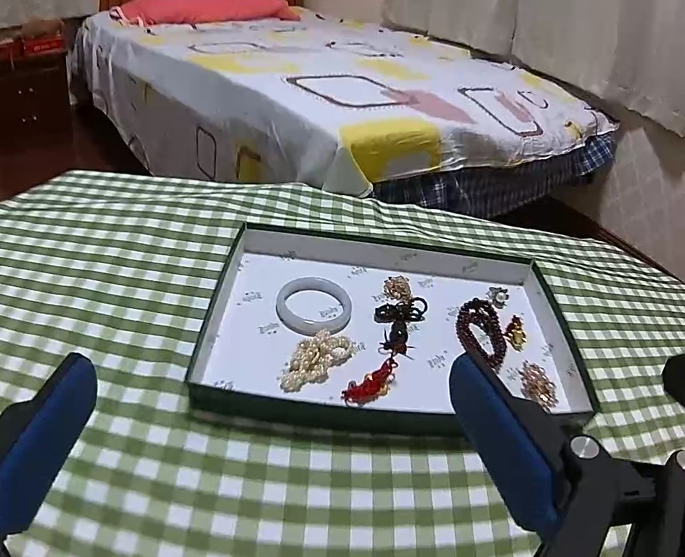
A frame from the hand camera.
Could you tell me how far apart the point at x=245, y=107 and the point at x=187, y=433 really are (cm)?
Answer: 62.2 cm
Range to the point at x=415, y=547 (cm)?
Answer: 23.8 cm
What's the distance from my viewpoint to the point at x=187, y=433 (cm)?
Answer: 27.7 cm
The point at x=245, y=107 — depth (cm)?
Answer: 72.6 cm
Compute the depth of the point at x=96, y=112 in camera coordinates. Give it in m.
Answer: 2.017 m
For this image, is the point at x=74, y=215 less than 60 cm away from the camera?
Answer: yep
